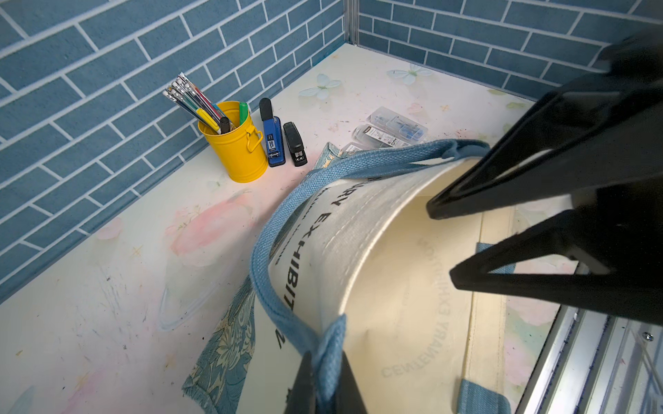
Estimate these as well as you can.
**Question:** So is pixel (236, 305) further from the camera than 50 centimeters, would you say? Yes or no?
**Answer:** no

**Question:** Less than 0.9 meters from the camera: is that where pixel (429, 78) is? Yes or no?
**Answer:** yes

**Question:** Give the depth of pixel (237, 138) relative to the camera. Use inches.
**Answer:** 16.4 inches

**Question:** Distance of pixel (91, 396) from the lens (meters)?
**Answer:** 0.330 meters

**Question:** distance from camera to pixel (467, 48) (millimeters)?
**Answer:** 588 millimeters

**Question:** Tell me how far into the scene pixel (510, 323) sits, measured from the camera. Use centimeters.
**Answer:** 32.1 centimeters

